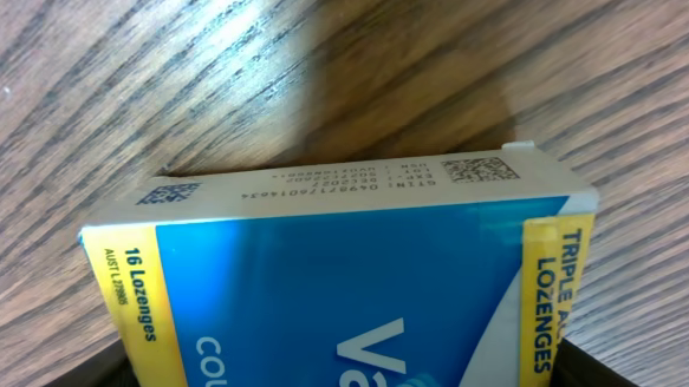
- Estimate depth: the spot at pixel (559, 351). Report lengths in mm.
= 68
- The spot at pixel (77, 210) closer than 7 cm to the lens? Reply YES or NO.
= NO
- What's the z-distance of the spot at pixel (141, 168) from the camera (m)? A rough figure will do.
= 0.08
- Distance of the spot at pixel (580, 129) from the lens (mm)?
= 80
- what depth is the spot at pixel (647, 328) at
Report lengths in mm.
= 104
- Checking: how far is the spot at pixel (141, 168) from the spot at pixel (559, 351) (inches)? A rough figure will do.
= 4
